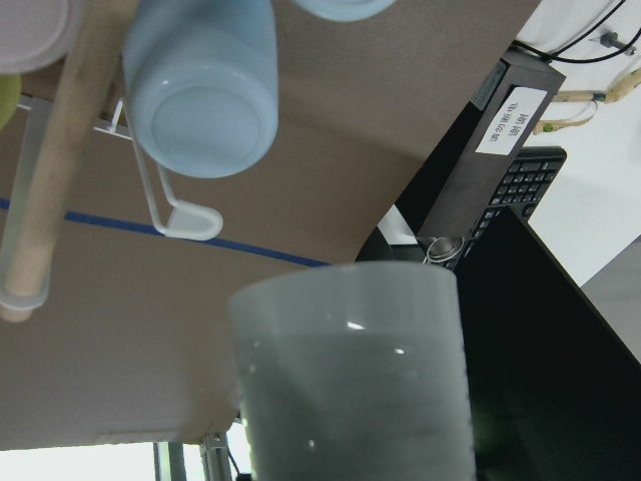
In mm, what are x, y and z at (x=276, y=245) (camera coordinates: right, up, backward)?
(-45, -6, -469)

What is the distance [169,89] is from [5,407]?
519 mm

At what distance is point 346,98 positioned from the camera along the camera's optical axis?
0.376 metres

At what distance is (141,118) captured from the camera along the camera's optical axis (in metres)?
0.176

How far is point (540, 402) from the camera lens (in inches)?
16.76

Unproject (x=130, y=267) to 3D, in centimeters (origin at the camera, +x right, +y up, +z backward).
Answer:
(-17.7, -2.6, -43.0)

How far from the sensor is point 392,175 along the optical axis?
45.0 centimetres

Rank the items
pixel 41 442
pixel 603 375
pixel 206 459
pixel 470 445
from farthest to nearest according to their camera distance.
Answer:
pixel 206 459, pixel 41 442, pixel 603 375, pixel 470 445

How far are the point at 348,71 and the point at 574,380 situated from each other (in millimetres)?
322

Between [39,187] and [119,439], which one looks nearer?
[39,187]

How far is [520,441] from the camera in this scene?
1.461 feet

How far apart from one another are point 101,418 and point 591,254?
883 millimetres

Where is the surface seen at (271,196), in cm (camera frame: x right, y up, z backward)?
(-4.5, 3.8, -42.3)

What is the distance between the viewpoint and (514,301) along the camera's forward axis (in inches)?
18.27

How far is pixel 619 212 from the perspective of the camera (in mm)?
825

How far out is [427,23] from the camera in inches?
13.87

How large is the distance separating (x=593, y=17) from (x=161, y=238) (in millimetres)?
524

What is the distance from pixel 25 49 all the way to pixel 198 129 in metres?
0.060

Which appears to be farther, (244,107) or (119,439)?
(119,439)

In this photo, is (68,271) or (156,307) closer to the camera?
(68,271)

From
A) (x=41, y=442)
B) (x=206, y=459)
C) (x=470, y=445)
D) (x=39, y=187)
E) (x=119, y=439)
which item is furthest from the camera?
(x=206, y=459)

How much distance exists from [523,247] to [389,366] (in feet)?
1.312

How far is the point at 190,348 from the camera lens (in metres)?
0.544
